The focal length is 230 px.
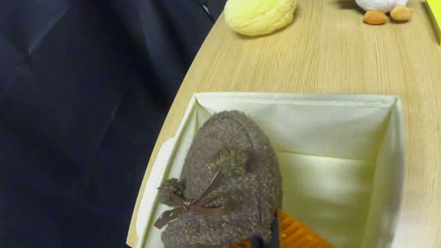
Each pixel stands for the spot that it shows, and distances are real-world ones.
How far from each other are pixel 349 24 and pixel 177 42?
27.60 inches

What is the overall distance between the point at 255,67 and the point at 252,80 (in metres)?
0.035

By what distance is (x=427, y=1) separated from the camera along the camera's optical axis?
0.260 metres

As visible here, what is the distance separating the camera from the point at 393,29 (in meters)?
0.319

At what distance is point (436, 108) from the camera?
0.754 ft

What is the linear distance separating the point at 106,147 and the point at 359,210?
693 mm

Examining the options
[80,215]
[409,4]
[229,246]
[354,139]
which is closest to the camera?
[229,246]

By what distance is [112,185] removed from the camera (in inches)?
26.48

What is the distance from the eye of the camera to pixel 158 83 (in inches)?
35.91

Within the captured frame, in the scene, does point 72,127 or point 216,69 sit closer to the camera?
point 216,69

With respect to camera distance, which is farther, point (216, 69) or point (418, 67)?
point (216, 69)

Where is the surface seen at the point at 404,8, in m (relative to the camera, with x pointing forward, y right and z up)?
(0.284, 0.340, 0.261)

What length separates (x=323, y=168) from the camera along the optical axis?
9.95 inches

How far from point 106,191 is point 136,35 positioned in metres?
0.646

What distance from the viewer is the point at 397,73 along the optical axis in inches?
11.32

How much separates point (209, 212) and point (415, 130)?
304 mm

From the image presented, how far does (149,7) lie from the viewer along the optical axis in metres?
0.737

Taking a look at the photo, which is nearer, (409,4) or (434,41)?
(434,41)

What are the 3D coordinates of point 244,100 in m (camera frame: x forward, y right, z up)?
(0.210, 0.021, 0.025)

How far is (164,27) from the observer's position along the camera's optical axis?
0.814m

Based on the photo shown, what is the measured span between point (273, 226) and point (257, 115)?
135mm

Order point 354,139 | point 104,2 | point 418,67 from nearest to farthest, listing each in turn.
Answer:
point 354,139 → point 418,67 → point 104,2

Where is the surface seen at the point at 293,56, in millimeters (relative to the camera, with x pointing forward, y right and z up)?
(408, 135, 150)
